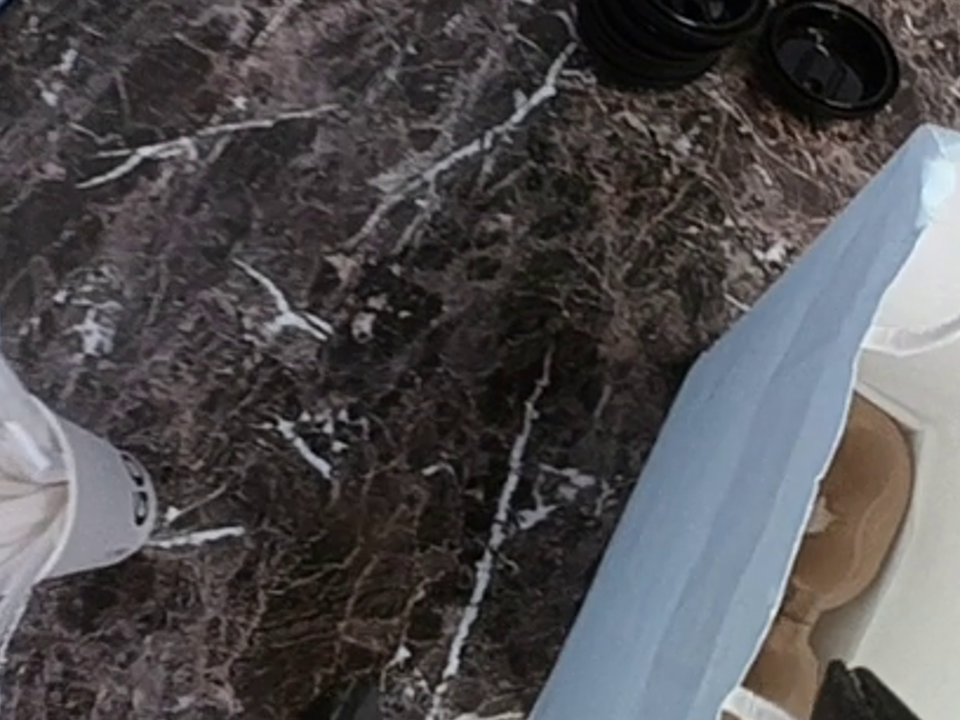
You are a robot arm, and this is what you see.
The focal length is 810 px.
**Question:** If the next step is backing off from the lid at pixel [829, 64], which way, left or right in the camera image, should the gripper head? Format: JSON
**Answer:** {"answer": "left"}

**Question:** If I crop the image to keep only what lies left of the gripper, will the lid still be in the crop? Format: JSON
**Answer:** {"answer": "no"}

